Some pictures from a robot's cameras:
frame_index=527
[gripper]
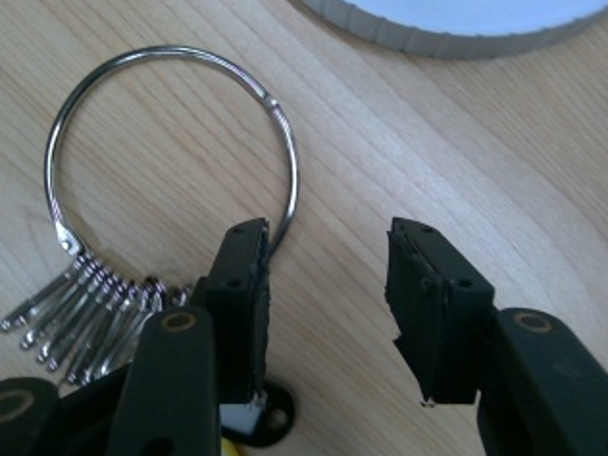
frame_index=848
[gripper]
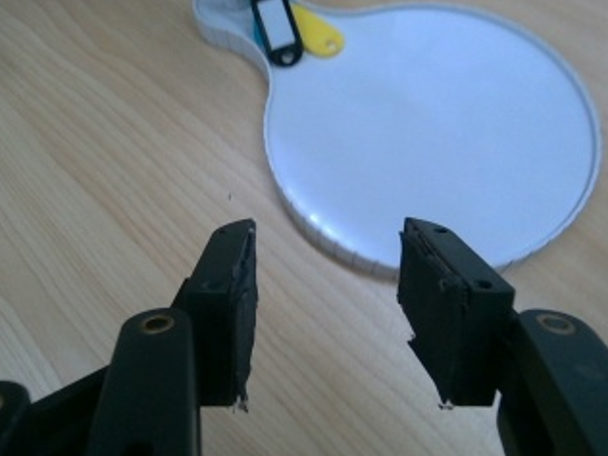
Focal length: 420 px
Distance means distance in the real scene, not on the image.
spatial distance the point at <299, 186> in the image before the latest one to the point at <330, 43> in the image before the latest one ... 0.051 m
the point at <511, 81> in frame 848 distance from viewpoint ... 0.227 m
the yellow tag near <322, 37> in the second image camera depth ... 0.246 m
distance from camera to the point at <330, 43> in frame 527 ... 0.144 m
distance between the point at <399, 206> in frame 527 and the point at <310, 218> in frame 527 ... 0.030 m
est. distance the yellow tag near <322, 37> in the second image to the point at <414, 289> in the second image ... 0.196 m
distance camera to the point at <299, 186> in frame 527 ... 0.139 m
